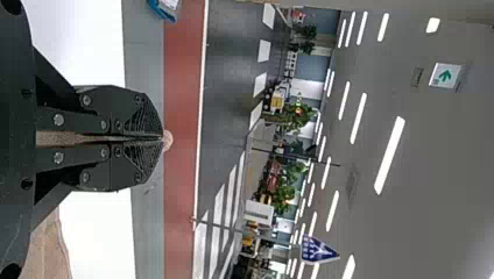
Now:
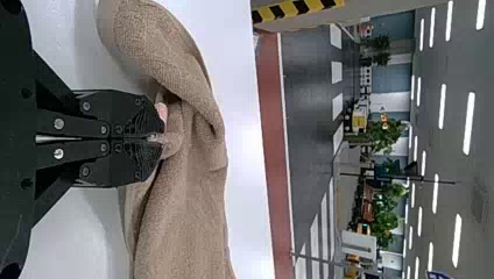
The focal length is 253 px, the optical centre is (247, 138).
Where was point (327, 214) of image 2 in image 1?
[235, 184]
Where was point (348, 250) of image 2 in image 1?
[249, 217]
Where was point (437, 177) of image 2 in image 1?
[330, 159]
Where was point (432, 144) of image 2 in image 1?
[331, 131]
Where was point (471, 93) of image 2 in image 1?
[364, 94]
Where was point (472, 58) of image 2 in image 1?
[370, 64]
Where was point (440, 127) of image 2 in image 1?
[340, 118]
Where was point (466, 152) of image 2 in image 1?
[352, 142]
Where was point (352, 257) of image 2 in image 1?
[252, 223]
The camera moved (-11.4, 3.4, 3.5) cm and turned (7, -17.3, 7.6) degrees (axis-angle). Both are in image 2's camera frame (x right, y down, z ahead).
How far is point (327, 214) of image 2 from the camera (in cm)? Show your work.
In image 1: (235, 184)
Lens distortion: small
With the camera's turn undone = (235, 184) rotated by (-7, 17.3, -7.6) degrees = (322, 215)
Parallax in x = 322 - 327 = -5 px, too small to triangulate
Depth by eye ~ 589.0 cm
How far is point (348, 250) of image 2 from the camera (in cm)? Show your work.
In image 1: (249, 217)
Lens distortion: small
With the camera's turn undone = (249, 217) rotated by (-7, 17.3, -7.6) degrees = (344, 252)
Parallax in x = 344 - 348 = -4 px, too small to triangulate
Depth by eye ~ 692.8 cm
